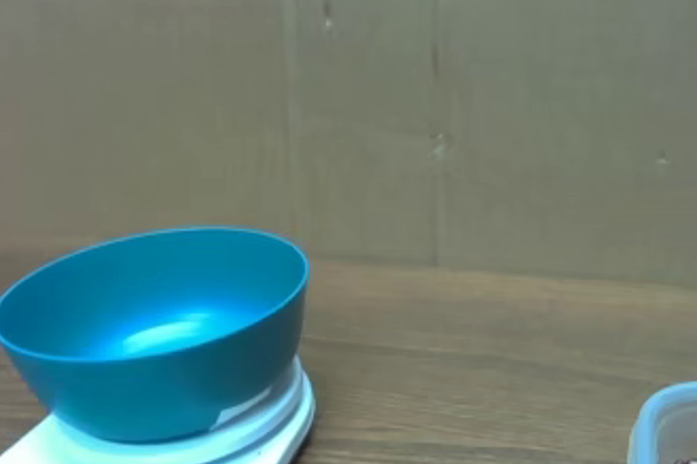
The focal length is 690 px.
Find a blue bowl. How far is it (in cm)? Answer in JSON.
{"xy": [147, 329], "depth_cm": 45.1}
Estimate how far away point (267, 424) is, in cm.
37.5
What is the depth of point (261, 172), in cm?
67.4
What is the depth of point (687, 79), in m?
0.539
